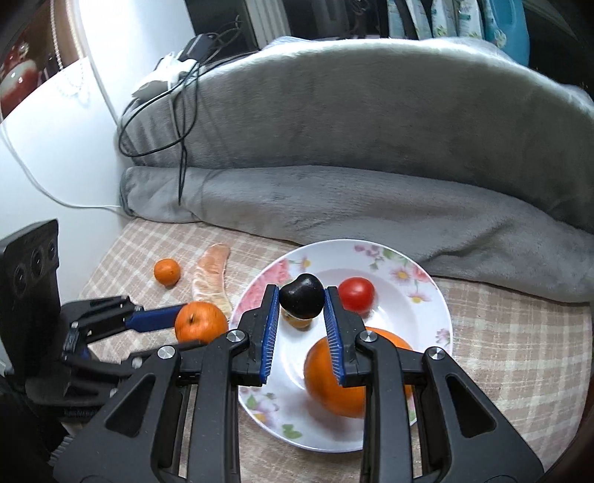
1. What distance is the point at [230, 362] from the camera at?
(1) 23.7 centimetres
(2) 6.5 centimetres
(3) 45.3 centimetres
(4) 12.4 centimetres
(2) 6.5 centimetres
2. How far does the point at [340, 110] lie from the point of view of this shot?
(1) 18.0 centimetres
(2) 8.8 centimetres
(1) 18.0 centimetres
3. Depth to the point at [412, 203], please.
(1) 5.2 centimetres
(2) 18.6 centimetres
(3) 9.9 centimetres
(2) 18.6 centimetres
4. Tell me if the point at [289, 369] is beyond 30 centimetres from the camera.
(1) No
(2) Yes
(1) No
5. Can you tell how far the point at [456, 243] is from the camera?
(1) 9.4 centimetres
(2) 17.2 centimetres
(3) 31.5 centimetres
(2) 17.2 centimetres
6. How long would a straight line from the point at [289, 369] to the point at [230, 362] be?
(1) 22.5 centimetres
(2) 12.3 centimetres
(2) 12.3 centimetres
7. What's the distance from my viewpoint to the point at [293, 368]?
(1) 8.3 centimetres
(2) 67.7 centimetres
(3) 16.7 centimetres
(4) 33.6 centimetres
(3) 16.7 centimetres
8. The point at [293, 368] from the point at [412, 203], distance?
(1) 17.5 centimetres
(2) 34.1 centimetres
(1) 17.5 centimetres
